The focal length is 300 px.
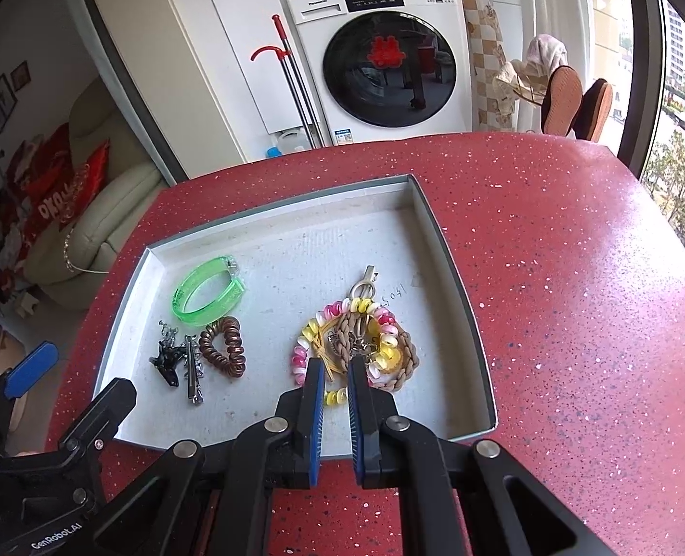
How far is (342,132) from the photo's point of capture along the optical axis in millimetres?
1140

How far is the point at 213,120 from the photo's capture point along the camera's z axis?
32.25 inches

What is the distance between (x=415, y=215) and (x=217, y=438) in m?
0.24

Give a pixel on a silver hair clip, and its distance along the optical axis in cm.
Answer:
(191, 369), 19.9 cm

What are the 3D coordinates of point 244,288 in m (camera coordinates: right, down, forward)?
(-0.085, 0.009, 0.248)

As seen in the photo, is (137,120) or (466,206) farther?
(137,120)

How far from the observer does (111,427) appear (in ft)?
0.30

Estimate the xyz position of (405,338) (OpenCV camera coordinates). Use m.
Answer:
(0.039, 0.038, 0.179)

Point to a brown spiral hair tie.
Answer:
[225, 347]

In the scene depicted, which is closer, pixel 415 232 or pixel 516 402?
pixel 516 402

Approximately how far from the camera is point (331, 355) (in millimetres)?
185

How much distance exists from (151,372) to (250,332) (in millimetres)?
109

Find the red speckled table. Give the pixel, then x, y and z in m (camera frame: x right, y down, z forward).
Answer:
[557,301], at (0.161, 0.015, 0.178)

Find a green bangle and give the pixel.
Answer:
(205, 292)

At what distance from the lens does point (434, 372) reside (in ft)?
0.56

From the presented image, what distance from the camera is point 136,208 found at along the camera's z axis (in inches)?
35.10

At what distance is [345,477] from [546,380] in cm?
13.9

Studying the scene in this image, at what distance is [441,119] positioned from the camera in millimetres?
1043

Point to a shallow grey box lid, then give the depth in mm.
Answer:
[452, 275], 179 mm

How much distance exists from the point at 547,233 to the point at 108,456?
0.45 meters

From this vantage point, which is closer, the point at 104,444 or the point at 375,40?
the point at 104,444

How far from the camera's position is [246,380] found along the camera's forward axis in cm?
19.3
